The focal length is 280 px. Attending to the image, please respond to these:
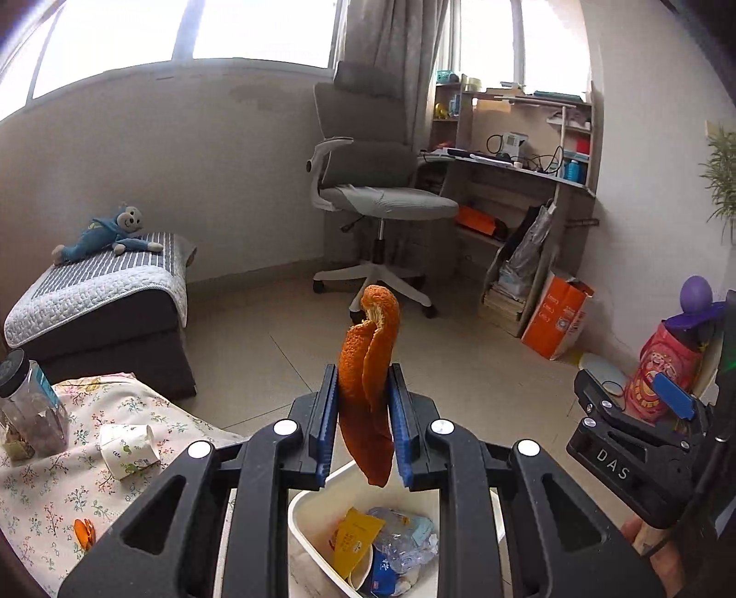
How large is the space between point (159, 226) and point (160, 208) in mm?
78

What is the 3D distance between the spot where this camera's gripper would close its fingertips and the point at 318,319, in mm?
1010

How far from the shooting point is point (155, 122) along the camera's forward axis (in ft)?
2.34

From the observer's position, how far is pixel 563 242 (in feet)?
3.54

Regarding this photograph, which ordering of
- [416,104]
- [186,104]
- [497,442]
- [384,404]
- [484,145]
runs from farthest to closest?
[484,145]
[416,104]
[186,104]
[497,442]
[384,404]

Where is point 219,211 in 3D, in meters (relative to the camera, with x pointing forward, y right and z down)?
(1.073, -0.618, -0.404)

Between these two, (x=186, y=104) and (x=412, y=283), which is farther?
(x=412, y=283)

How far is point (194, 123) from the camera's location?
0.82 meters

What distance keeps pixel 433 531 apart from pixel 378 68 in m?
1.75

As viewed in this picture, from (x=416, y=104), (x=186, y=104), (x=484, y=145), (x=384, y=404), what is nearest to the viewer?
(x=384, y=404)

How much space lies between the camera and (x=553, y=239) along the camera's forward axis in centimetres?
93.5

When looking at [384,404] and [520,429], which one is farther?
[520,429]

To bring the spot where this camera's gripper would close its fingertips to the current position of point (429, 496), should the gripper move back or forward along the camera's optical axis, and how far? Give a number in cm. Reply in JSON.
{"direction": "forward", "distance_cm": 23.9}

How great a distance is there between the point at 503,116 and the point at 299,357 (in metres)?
1.63

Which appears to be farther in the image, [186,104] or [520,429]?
[186,104]

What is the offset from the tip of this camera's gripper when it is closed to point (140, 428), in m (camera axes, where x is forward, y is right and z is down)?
(0.135, -0.295, 0.130)

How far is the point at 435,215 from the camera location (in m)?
1.02

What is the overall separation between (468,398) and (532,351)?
0.48 m

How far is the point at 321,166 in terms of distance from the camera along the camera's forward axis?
1079mm

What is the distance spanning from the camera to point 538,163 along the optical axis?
1.10 meters

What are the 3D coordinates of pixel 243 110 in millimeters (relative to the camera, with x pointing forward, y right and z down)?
(916, -504, -820)

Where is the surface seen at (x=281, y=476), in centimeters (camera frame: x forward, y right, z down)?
(6.3, -2.1, 4.5)

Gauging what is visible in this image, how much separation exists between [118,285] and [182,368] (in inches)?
10.98

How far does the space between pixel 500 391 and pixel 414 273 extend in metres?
0.80

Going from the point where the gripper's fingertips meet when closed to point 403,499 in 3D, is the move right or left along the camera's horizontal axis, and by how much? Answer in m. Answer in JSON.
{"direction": "right", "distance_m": 0.072}

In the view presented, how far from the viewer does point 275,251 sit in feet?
4.36

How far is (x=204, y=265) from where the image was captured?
3.727 feet
